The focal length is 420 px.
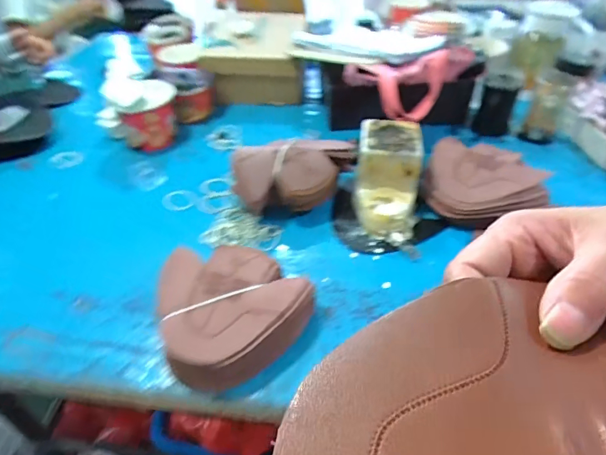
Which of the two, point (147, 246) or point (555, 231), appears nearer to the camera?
point (555, 231)

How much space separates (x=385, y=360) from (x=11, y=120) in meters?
1.103

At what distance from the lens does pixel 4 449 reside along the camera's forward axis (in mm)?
999

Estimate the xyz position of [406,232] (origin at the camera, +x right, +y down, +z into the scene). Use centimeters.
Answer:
(17.1, 0.9, 70.1)

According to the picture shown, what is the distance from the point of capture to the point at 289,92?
108.9 centimetres

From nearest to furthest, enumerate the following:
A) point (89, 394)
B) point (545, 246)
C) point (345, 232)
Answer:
point (545, 246)
point (89, 394)
point (345, 232)

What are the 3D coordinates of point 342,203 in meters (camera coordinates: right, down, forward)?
(0.071, -0.044, 0.771)

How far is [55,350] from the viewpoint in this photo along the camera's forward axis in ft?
1.864

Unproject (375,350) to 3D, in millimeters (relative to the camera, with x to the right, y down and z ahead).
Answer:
(26, 44, 152)

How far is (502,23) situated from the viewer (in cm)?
152.2

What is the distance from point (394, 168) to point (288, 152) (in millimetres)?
187

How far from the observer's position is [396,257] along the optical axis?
67.6cm

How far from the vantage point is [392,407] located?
138mm

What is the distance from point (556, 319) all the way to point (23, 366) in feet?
2.023

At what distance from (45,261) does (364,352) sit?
69.3 cm

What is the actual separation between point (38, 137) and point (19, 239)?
378 mm

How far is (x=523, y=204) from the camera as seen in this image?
27.81 inches

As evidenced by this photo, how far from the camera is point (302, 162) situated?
737 millimetres

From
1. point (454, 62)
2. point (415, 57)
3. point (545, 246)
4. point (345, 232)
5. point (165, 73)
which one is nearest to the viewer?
point (545, 246)

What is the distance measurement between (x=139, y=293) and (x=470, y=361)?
0.577 metres

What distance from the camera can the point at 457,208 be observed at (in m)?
0.709

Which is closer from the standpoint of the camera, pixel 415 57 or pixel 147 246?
pixel 147 246
